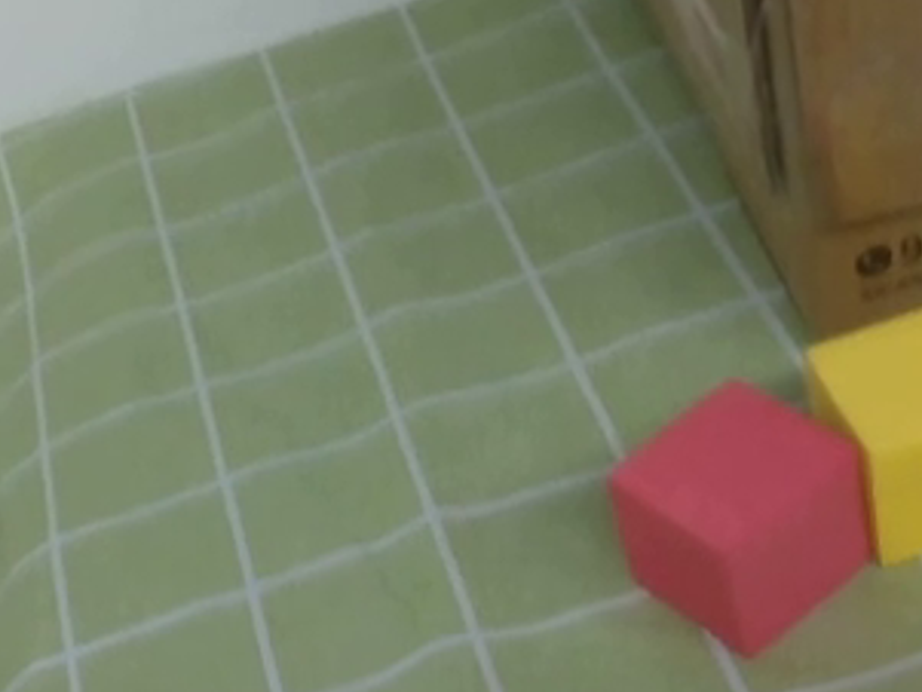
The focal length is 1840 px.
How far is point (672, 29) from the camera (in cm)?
56.8
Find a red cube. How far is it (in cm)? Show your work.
Pixel: (742, 506)
Edges: (653, 589), (839, 435)
Apparent span = sqrt((839 - 653)**2 + (589 - 435)**2) = 241 px
Real span ~ 5.6 cm
Depth = focal length * real span / apparent span = 1840 * 5.6 / 241 = 42.8 cm
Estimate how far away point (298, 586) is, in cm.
48.9
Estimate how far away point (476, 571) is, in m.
0.47
